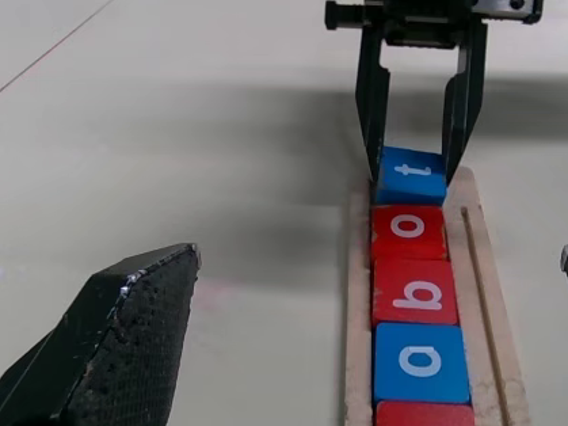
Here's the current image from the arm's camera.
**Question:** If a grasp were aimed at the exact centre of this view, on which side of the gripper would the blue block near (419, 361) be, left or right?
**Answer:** Right

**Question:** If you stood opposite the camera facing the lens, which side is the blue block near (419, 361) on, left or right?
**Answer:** Left

